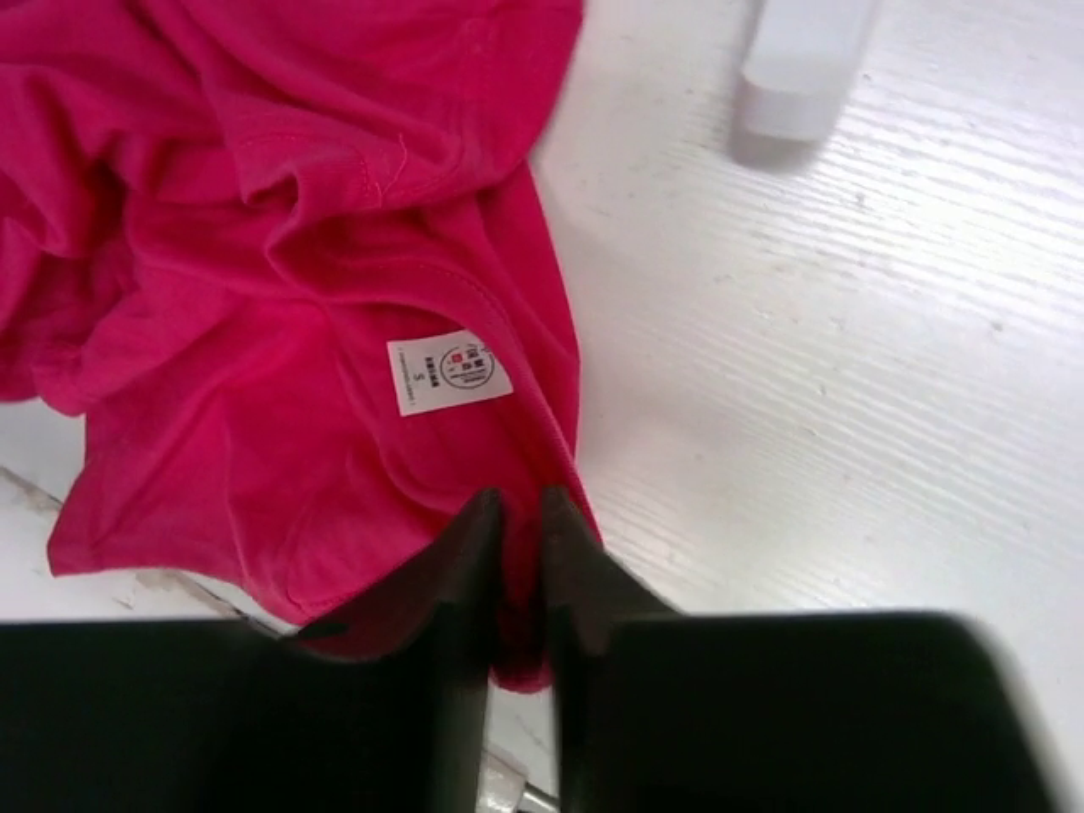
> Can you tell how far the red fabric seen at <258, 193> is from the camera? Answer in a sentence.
Seen from the camera, the red fabric seen at <258, 193> lies at a depth of 23.4 cm.
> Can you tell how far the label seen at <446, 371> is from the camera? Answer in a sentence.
Seen from the camera, the label seen at <446, 371> lies at a depth of 21.9 cm.
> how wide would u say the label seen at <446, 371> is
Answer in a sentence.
Side to side, the width of the label seen at <446, 371> is about 2.5 cm.
